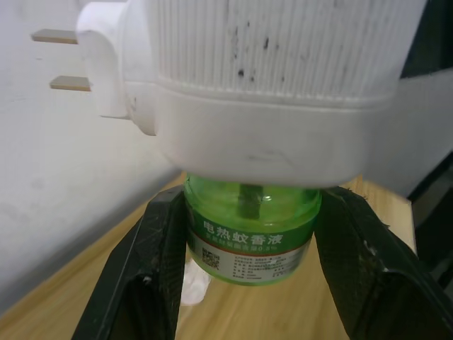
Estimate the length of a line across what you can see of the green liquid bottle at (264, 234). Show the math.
True size ≈ 3.5 cm
Endpoints: (187, 225), (310, 240)
Size in pixels = √((310 − 187)² + (240 − 225)²) = 124 px
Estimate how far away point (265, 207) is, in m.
0.067
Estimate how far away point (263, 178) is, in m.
0.056
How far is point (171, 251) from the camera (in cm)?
6.7
